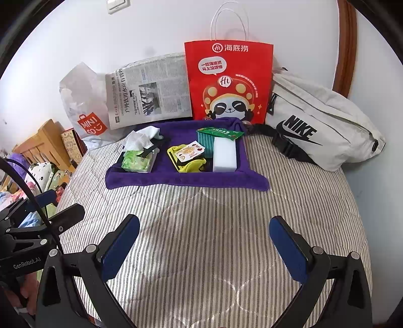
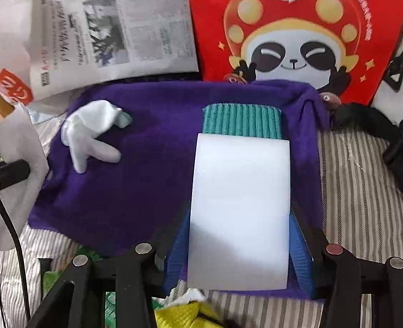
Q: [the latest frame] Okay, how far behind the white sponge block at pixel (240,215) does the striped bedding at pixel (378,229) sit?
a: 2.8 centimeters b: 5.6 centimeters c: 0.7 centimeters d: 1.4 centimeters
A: b
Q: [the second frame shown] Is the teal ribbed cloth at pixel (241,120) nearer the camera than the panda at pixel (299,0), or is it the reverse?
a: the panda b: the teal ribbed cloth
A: a
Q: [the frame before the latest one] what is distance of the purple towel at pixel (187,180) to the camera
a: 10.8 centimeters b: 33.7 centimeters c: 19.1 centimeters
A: b
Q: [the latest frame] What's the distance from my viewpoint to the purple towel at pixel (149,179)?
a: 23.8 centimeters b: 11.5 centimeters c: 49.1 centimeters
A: a
